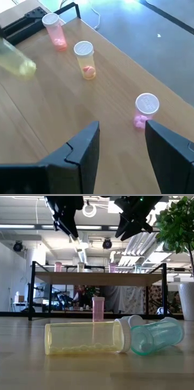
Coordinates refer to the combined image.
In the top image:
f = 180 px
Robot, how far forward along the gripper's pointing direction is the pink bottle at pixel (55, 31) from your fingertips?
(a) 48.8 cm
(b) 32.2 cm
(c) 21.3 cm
c
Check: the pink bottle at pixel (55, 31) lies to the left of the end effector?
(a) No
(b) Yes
b
